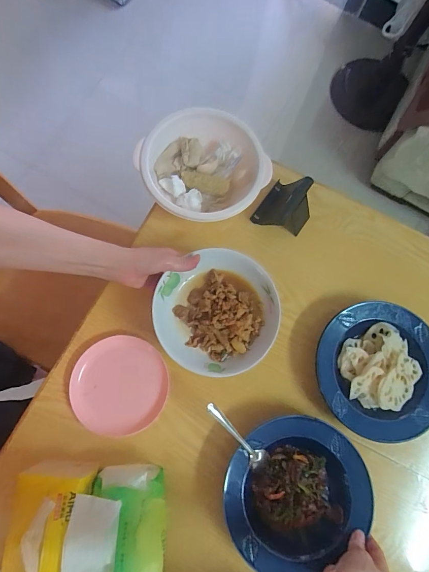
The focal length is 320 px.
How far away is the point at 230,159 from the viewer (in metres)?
0.57

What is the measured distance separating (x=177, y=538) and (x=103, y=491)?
0.17 m

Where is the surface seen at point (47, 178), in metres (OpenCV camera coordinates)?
(-0.713, -0.460, 1.361)

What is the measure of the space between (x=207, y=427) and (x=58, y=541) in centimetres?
23.1

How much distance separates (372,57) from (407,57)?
0.16 meters

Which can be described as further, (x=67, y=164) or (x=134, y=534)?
(x=67, y=164)

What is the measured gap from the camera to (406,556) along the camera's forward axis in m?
0.47

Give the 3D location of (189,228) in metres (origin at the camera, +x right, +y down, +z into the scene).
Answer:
(-0.046, -0.104, 0.571)

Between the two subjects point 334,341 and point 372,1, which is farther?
point 372,1

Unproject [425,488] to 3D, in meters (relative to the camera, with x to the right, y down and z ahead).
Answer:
(0.333, 0.319, 0.503)

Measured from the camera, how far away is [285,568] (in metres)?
0.43

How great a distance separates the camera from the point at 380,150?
4.534 feet

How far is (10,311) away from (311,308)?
2.653ft

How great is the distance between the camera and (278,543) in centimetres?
44.5

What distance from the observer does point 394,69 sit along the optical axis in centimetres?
152.0

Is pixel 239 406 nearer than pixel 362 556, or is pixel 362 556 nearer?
pixel 362 556

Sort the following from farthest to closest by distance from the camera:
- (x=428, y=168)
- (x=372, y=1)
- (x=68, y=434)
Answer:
(x=372, y=1), (x=428, y=168), (x=68, y=434)

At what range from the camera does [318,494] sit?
1.498 feet

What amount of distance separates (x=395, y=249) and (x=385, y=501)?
1.376 feet

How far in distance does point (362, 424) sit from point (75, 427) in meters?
0.44

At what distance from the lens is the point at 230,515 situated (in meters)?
0.45

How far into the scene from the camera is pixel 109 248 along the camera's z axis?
42.4 centimetres

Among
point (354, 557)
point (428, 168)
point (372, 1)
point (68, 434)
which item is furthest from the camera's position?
point (372, 1)
